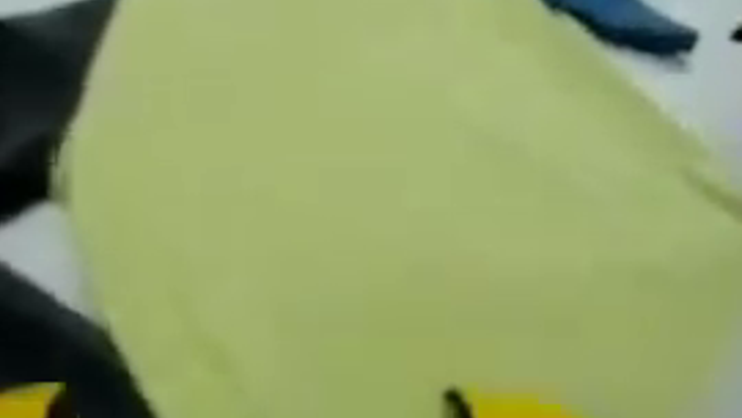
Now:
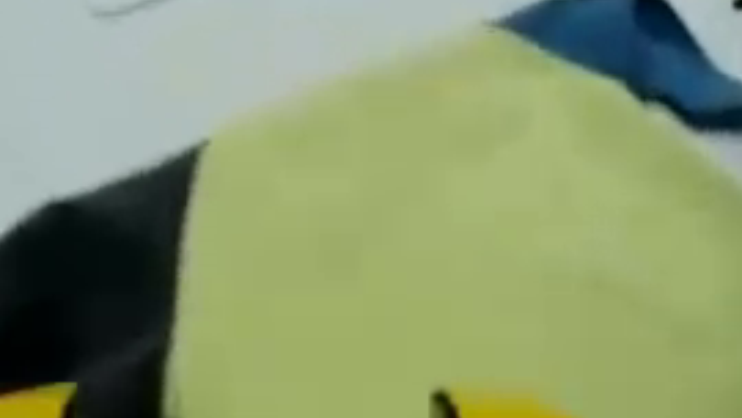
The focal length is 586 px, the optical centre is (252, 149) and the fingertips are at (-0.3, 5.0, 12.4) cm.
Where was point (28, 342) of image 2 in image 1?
out of view
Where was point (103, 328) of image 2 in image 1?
[14, 117]
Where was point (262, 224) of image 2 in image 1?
[166, 51]
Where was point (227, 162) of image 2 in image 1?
[145, 4]
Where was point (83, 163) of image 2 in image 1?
[21, 3]
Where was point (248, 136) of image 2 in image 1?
out of view
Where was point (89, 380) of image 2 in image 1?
out of view
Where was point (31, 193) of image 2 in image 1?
out of view
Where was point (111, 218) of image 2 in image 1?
[35, 38]
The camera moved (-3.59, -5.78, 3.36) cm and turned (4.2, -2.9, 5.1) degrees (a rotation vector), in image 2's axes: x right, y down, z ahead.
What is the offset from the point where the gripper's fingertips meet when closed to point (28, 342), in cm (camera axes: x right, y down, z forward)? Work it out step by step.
In image 1: out of view, so can't triangulate
Estimated depth ≈ 20.1 cm
Right of the camera ≈ -8.4 cm
Down from the camera ≈ 7.3 cm
From the fingertips = (right, down, depth) - fingertips = (-8.4, 7.3, 20.1) - (-0.3, 5.0, 12.4) = (-8.1, 2.3, 7.7) cm
Is that point where the fingertips would close? no
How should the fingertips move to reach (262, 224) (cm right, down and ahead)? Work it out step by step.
In image 1: (166, 51)
Lens distortion: small
Corrected for the turn = (166, 51) rotated by (-4.2, 2.9, -5.1) degrees = (190, 102)
Shift in y = 102 - 224 = -122 px
Pixels from centre = 102 - 149 = -47 px
Depth = (focal length · move down - pixels from centre · move ahead) / shift = (586 · (-5.78) - (-47) · 3.36) / (-122) = (-3387.08 - (-157.92)) / (-122) = -3229.16 / (-122) = 26.5 cm
Right of the camera = (x - centre x) · depth / focal length = (262 - 252) · 26.5 / 586 = 0.5 cm
Down from the camera = (y - centre y) · depth / focal length = (224 - 149) · 26.5 / 586 = 3.4 cm
From the fingertips = (right, down, depth) - fingertips = (0.5, 3.4, 26.5) - (-0.3, 5.0, 12.4) = (0.8, -1.6, 14.1) cm
Is that point where the fingertips would close? no
